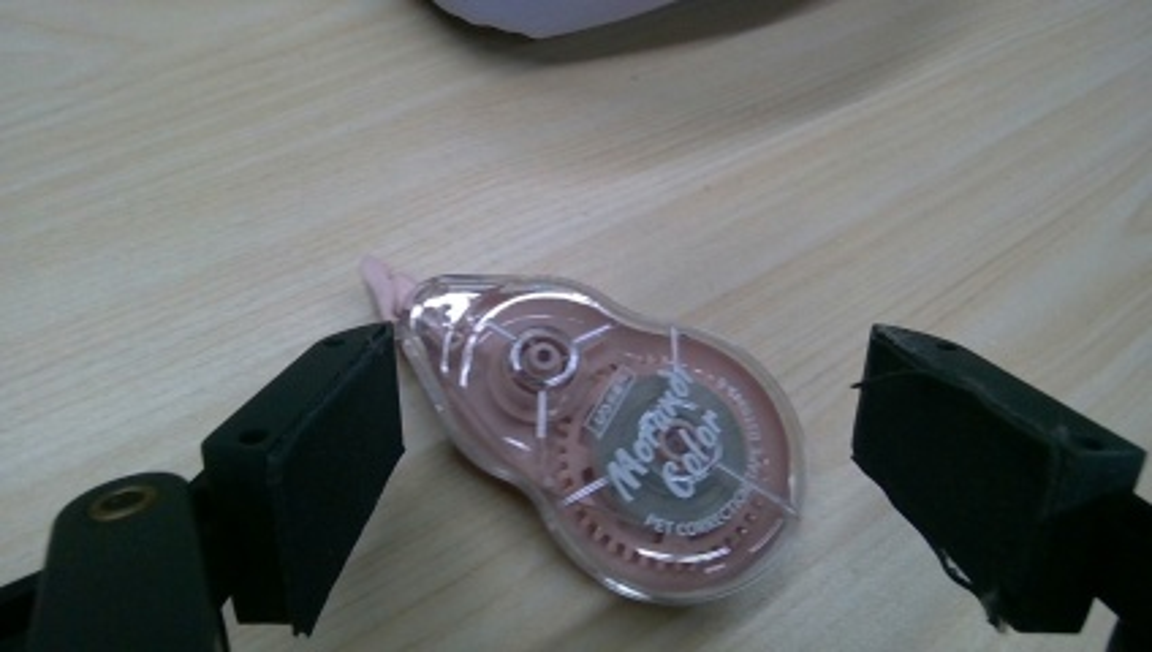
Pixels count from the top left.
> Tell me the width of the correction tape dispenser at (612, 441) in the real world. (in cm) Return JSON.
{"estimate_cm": 4.3}
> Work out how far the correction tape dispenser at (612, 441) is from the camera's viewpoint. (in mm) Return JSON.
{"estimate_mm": 109}
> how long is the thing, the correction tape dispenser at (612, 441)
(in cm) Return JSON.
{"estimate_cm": 8.0}
